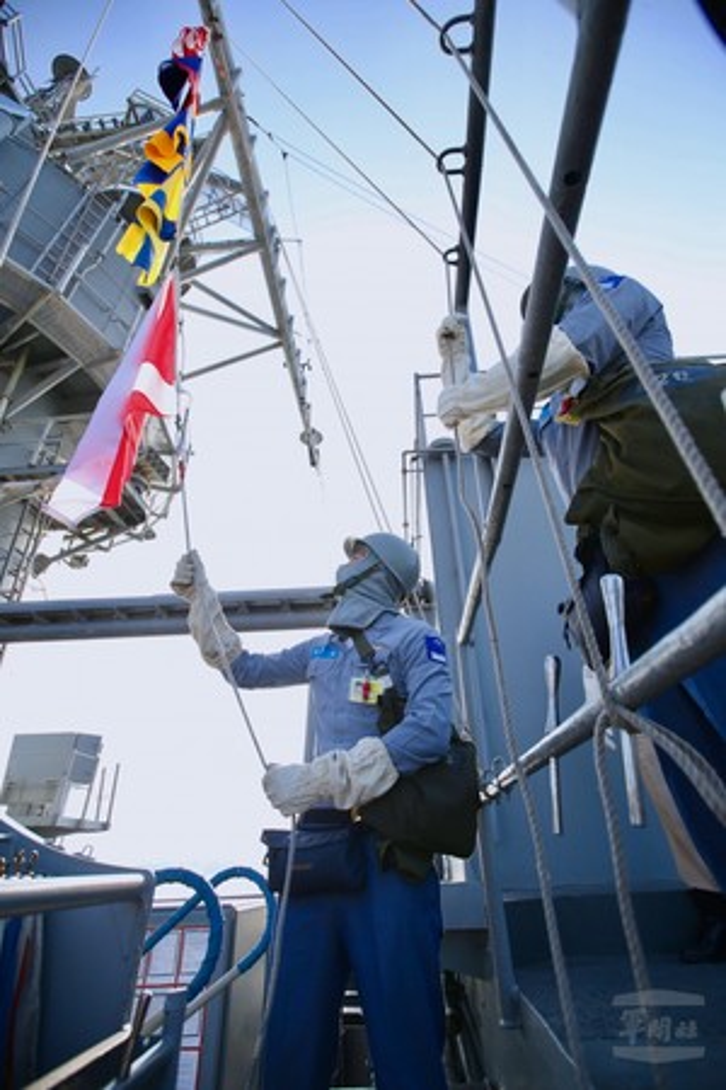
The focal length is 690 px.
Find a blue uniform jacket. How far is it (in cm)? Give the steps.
Location: (342, 691)
Opposite edges: (233, 662), (451, 703)
Apparent size = √((451 - 233)² + (703 - 662)²) = 222 px
True size ≈ 56.7 cm
Depth = focal length · true size / apparent size = 690 · 56.7 / 222 = 176.2 cm
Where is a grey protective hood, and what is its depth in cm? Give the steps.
Location: (364, 594)
Opposite edges: (335, 630), (383, 568)
Apparent size = √((383 - 335)² + (630 - 568)²) = 78 px
True size ≈ 22.4 cm
Depth = focal length · true size / apparent size = 690 · 22.4 / 78 = 198.2 cm
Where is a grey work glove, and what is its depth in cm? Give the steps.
Location: (332, 778)
Opposite edges: (264, 793), (393, 764)
Apparent size = √((393 - 264)² + (793 - 764)²) = 132 px
True size ≈ 28.9 cm
Depth = focal length · true size / apparent size = 690 · 28.9 / 132 = 151.1 cm
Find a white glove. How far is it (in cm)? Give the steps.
Location: (499, 388)
Opposite edges: (441, 420), (579, 352)
Apparent size = √((579 - 441)² + (420 - 352)²) = 154 px
True size ≈ 28.9 cm
Depth = focal length · true size / apparent size = 690 · 28.9 / 154 = 129.5 cm
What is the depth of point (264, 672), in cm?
206.1
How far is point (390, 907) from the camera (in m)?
1.463
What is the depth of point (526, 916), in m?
1.798
